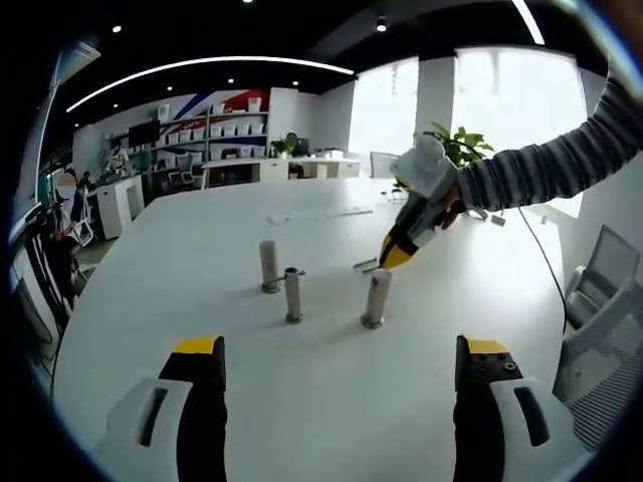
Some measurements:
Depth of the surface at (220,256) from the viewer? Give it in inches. 12.8 in from the camera.
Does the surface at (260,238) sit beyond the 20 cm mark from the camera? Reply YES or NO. YES
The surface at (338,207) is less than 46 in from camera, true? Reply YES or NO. YES
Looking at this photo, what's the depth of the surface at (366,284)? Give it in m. The depth is 0.292 m.
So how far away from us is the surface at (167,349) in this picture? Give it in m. It's roughly 0.148 m from the lens.
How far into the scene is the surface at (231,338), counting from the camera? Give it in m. Depth: 0.184 m.
